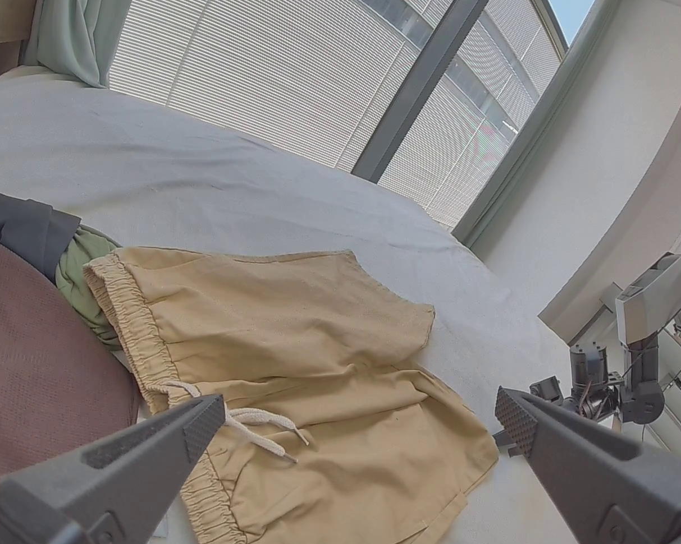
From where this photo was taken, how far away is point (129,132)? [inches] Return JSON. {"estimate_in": 21.2}
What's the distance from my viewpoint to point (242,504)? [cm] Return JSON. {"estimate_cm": 17.0}
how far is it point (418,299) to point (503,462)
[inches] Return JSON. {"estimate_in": 14.2}
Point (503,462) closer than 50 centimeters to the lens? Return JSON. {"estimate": true}
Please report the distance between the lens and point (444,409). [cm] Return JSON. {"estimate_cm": 36.1}
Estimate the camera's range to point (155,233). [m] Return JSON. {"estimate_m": 0.359}
